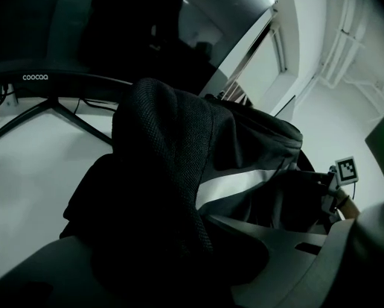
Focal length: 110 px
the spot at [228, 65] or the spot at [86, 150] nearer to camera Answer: Closer: the spot at [86, 150]
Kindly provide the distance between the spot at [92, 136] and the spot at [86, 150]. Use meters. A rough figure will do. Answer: Best guess: 0.04 metres.
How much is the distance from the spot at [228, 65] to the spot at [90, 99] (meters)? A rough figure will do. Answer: It comes to 0.76 metres.
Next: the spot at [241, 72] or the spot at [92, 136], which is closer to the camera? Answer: I'd say the spot at [92, 136].
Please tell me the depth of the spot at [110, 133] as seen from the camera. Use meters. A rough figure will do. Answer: I'd say 0.21 metres.
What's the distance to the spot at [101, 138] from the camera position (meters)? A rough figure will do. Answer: The spot at [101, 138] sits about 0.18 metres away.
